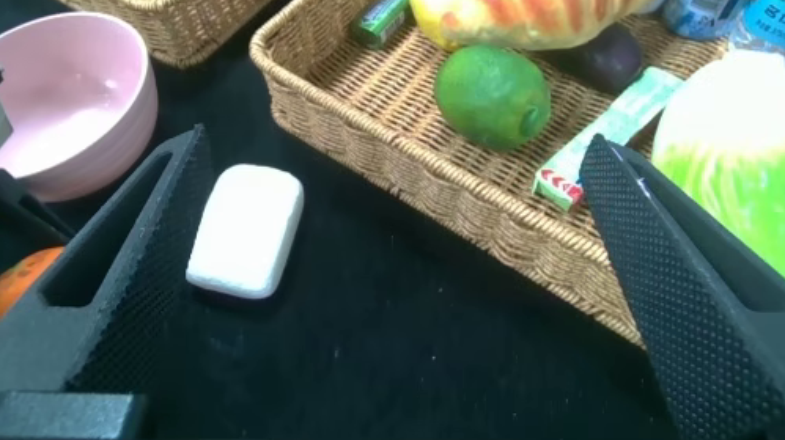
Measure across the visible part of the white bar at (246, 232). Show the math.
Real size ≈ 8.8 cm
Edge pixels: (228, 294), (266, 166)
Size in pixels = √((266 - 228)² + (294 - 166)²) = 134 px
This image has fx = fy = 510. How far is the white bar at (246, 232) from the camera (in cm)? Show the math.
Distance from the camera = focal length · real size / size in pixels = 510 · 8.8 / 134 = 33.5 cm
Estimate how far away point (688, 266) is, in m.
0.087
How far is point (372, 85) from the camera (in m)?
0.404
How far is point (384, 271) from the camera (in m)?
0.325
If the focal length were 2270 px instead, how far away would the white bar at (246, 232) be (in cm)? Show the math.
Distance from the camera = focal length · real size / size in pixels = 2270 · 8.8 / 134 = 149.1 cm
